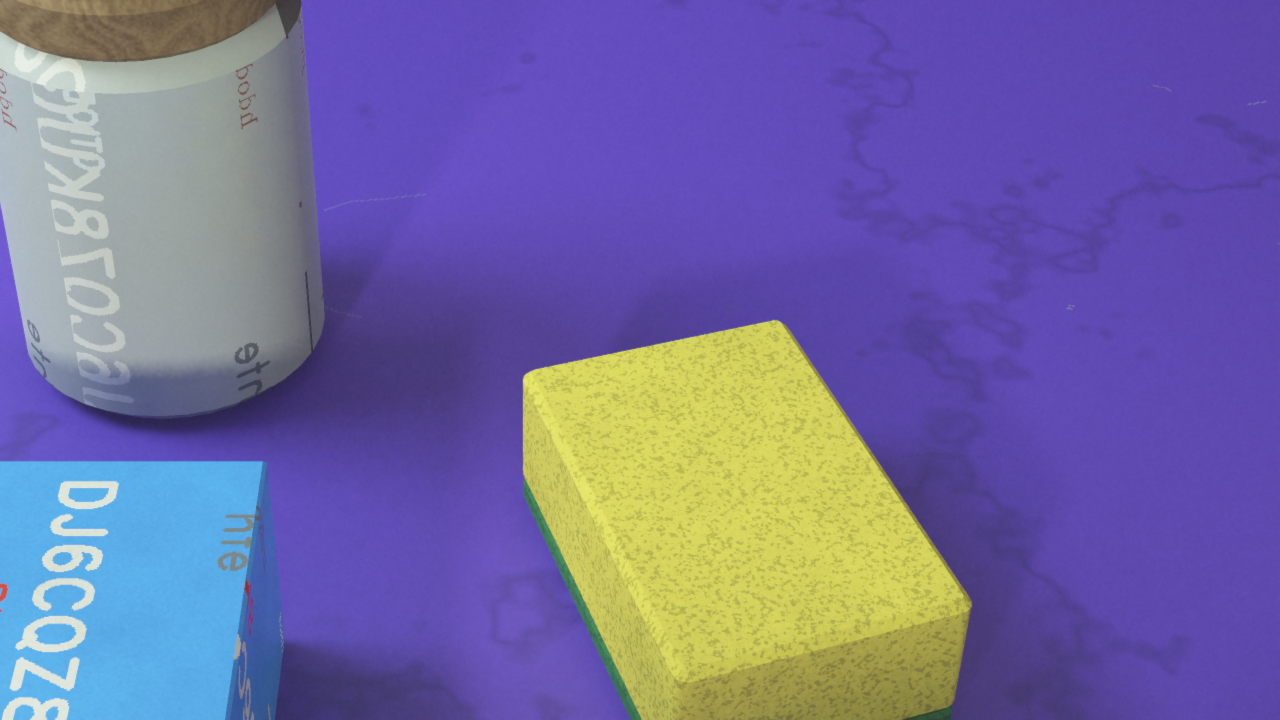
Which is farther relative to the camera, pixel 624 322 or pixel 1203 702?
pixel 624 322

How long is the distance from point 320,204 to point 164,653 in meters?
0.234

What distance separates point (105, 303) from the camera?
0.519m

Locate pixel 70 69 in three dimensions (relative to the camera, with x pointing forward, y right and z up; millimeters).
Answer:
(482, -127, 65)

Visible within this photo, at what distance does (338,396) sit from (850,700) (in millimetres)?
170

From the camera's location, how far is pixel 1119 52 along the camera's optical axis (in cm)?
70.5

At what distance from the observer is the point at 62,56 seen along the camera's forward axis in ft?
1.579

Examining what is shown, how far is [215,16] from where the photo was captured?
18.99 inches

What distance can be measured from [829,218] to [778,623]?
206mm

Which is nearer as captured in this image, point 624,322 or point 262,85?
point 262,85

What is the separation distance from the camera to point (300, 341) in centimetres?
55.3

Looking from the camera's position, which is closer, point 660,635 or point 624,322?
point 660,635

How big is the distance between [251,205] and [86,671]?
0.143 meters

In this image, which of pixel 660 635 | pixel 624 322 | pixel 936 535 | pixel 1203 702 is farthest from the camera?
pixel 624 322

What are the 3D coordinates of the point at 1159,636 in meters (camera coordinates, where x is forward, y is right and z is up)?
(0.501, 0.120, -0.064)

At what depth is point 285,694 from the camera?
1.569 ft

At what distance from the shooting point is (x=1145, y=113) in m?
0.676

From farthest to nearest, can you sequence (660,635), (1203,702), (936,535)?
(936,535), (1203,702), (660,635)

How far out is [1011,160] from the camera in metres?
0.653

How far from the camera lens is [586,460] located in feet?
1.583

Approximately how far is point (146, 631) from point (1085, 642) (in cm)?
21.4

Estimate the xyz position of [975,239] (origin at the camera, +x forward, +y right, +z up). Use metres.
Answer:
(0.621, 0.096, 0.034)

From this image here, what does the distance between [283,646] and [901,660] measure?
0.139 meters
